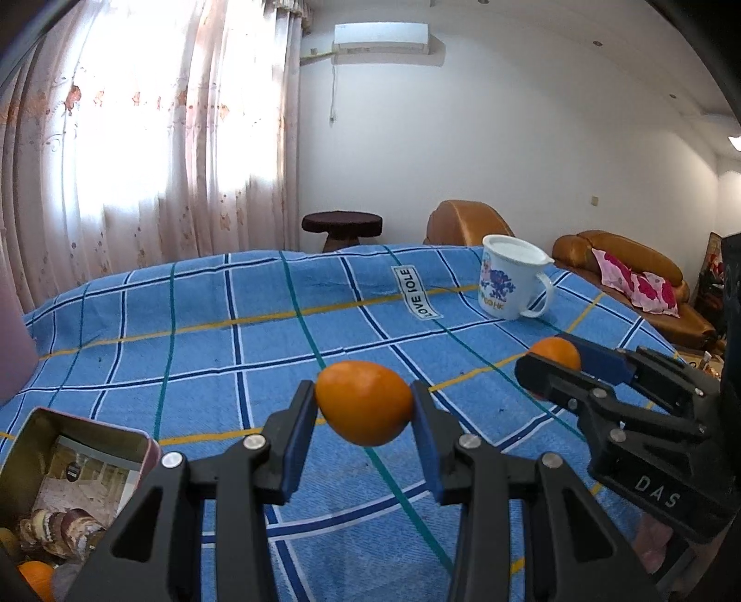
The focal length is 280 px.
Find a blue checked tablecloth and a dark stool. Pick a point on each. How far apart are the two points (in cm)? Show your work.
Blue checked tablecloth: pixel (209, 334), depth ≈ 28.7 cm
Dark stool: pixel (342, 227), depth ≈ 192.8 cm
Gap in the image plane ≈ 65.0 cm
Depth gap = 192.8 − 28.7 = 164.1 cm
Total distance = √(gap in the image plane² + depth gap²) = √(65.0² + 164.1²) = 176.5 cm
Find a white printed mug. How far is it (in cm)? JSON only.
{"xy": [514, 283], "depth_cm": 32.7}
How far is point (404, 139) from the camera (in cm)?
203.8
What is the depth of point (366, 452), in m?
0.18
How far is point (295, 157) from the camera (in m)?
2.04
